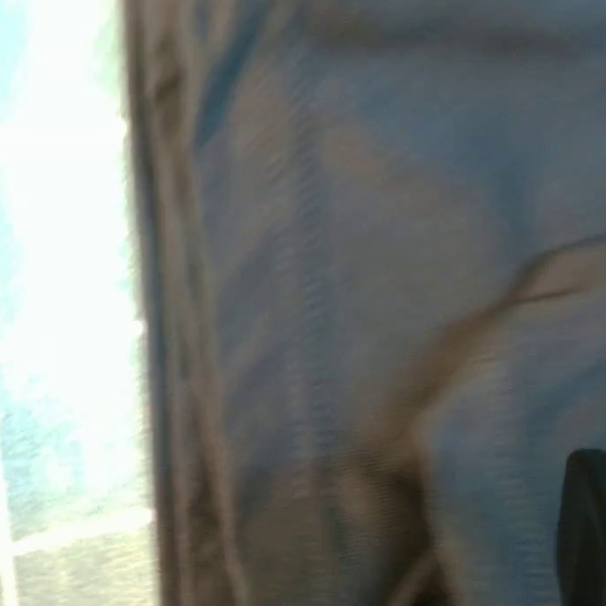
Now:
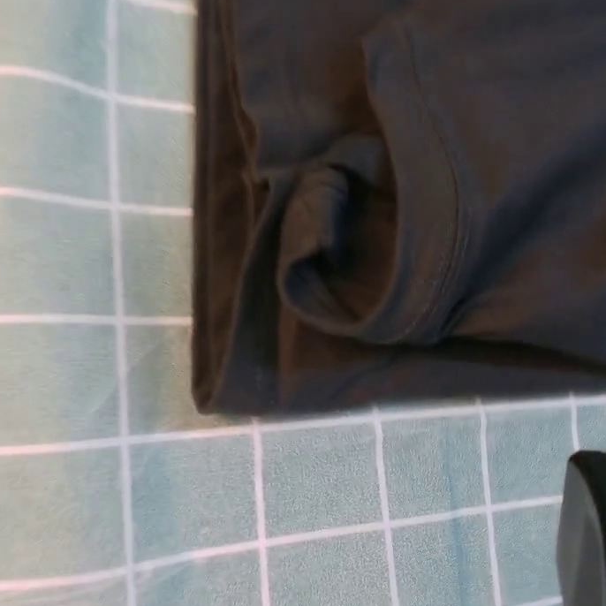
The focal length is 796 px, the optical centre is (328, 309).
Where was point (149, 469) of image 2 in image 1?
out of view
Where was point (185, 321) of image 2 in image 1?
out of view
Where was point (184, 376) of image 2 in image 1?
out of view
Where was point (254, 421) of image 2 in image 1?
out of view
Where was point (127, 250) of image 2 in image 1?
out of view
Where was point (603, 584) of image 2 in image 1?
on the gripper
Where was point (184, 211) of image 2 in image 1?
out of view
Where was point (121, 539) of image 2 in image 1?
out of view
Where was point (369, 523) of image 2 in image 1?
out of view
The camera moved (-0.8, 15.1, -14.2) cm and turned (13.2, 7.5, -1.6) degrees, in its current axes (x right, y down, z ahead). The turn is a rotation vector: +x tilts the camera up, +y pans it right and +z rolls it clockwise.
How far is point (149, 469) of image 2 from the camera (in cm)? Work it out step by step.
Same point in image 1: out of view, so can't triangulate
Estimated depth ≈ 26.2 cm
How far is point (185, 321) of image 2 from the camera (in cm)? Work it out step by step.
Same point in image 1: out of view, so can't triangulate
Estimated depth ≈ 27.4 cm
